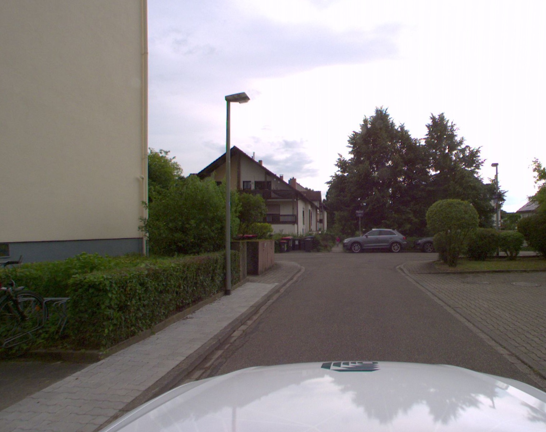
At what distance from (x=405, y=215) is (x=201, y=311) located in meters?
21.5

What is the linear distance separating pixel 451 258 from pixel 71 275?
484 inches

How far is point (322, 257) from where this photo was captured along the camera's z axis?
1914cm

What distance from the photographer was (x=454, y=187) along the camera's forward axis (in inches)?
899

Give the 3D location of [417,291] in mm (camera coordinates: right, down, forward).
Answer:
(3584, 1826, 7993)

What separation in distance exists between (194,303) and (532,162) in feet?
54.1

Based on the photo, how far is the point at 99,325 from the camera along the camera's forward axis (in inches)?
176

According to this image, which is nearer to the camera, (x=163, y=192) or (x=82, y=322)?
(x=82, y=322)

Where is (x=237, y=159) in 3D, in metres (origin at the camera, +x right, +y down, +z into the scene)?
(-3.69, -6.47, 42.80)

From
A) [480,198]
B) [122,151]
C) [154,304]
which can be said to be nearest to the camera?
[154,304]

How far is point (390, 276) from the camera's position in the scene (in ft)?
35.0

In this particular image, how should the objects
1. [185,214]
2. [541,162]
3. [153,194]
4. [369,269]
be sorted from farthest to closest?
[541,162], [369,269], [153,194], [185,214]

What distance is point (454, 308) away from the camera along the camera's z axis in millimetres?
6159

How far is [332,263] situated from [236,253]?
7.63 meters

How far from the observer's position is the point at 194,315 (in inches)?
255

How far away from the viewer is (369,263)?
15368 millimetres

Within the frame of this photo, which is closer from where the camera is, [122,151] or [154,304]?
[154,304]

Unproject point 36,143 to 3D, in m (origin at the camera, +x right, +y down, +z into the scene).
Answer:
(-4.21, -1.30, 7.55)

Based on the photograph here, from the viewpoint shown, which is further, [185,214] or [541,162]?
[541,162]

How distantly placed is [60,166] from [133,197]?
2.44 meters

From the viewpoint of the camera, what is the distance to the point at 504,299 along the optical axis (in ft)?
22.2

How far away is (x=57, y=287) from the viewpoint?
632 centimetres

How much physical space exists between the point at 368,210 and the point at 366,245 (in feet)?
11.8
